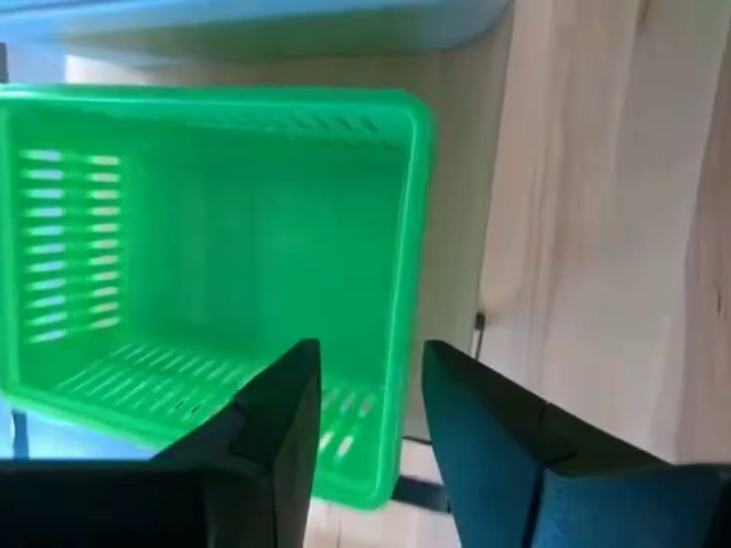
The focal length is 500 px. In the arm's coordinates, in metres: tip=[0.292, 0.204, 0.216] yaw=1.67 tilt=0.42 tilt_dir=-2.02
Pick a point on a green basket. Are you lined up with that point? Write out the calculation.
Green basket: pixel (203, 274)
Going straight down, the gripper lands at: (405, 340)
Offset right in the image ≈ -0.102 m
Offset up in the image ≈ 0.007 m
Image right, in the arm's axes = (cos(yaw), sin(yaw)) = (cos(1.67), sin(1.67)) = (-0.099, 0.995)
Image up, in the arm's axes = (-sin(yaw), cos(yaw)) = (-0.995, -0.099)
Move = offset right * image right + offset up * image up = -0.102 * (-0.099, 0.995) + 0.007 * (-0.995, -0.099) = (0.003, -0.102) m
New position = tip + move = (0.292, 0.204) + (0.003, -0.102) = (0.295, 0.102) m
Length of the move = sqrt(0.003^2 + (-0.102)^2) = 0.102 m
Lined up (within 0.02 m)? 0.102 >= 0.02, so no
